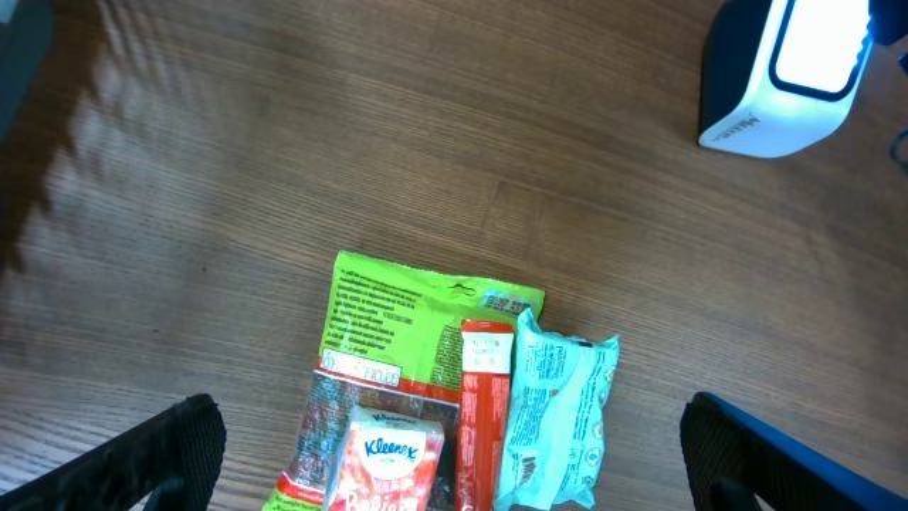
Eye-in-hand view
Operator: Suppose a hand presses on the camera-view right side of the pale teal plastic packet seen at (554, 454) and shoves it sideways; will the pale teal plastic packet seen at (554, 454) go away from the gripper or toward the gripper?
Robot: toward the gripper
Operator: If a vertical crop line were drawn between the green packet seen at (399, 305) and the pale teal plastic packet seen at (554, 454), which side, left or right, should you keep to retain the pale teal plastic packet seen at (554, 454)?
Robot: right
